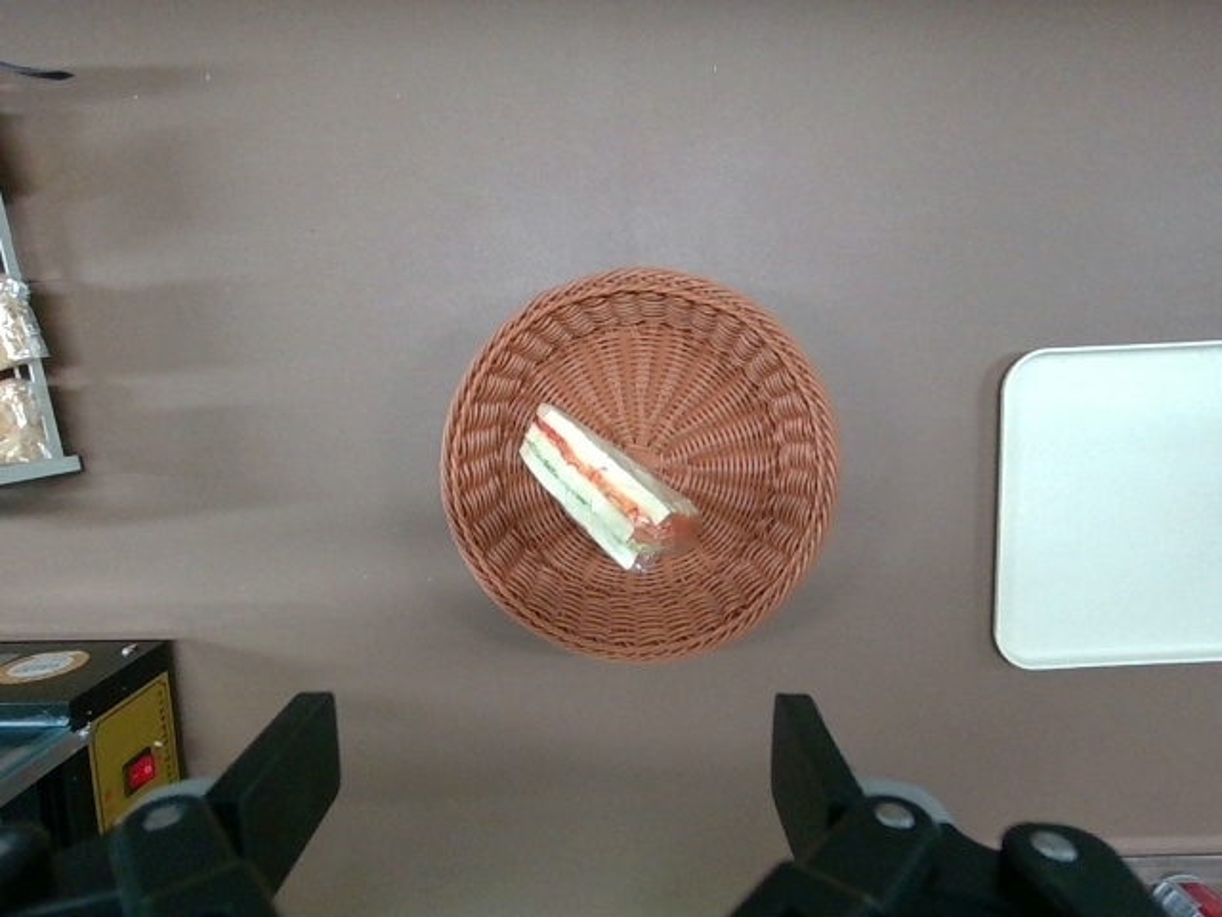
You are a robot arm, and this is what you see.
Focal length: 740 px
Prompt: Let me know whether the round reddish-brown basket exceeds 40 cm in width.
Response: no

Prompt: Give the depth of the round reddish-brown basket relative to the camera. (in cm) Roughly is fine.
Response: 57 cm

Prompt: The cream tray is how far from the camera, in cm? Roughly is fine.
Response: 60 cm

Prompt: What's the z-distance of the sandwich from the camera, in cm? Roughly is fine.
Response: 50 cm

